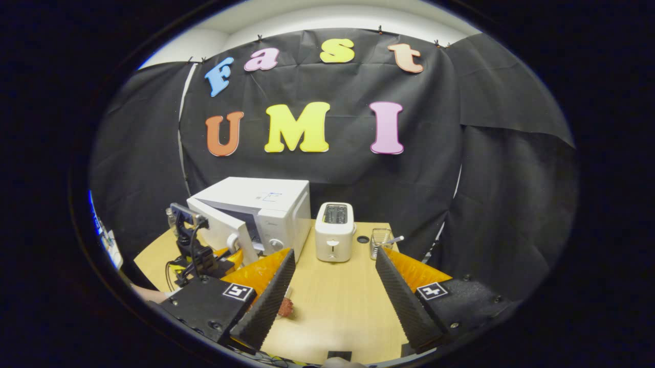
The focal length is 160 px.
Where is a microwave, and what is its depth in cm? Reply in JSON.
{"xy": [267, 202], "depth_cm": 45.9}
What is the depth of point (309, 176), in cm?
85.2
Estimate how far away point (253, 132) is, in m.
0.80
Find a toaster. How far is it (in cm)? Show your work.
Pixel: (335, 226)
Edges: (315, 232), (354, 232)
Span in pixels = 354 − 315 = 39 px
Real span ≈ 12.1 cm
Depth = focal length × real span / span in pixels = 160 × 12.1 / 39 = 49.6 cm
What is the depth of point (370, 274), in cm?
45.9
